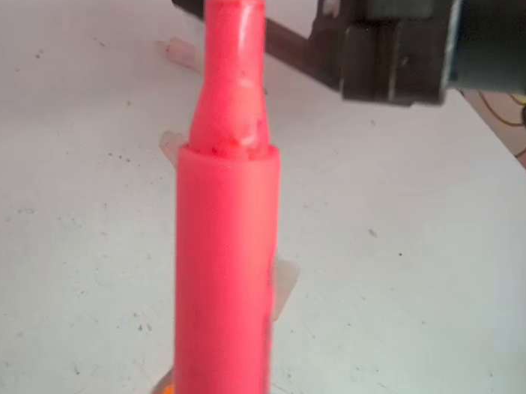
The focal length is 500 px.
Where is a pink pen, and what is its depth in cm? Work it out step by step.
Pixel: (228, 168)
Edge pixels: (176, 269), (270, 273)
Apparent span = √((270 - 176)² + (273 - 269)²) = 94 px
True span ≈ 1.3 cm
Depth = focal length × true span / apparent span = 500 × 1.3 / 94 = 6.9 cm
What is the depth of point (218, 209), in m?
0.067
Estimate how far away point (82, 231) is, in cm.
26.8
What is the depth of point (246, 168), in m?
0.067
